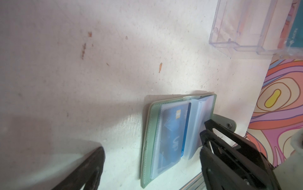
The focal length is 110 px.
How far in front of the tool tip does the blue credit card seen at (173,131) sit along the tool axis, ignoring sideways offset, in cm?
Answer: It's 5.1 cm.
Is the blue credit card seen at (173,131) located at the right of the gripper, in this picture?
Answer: Yes.
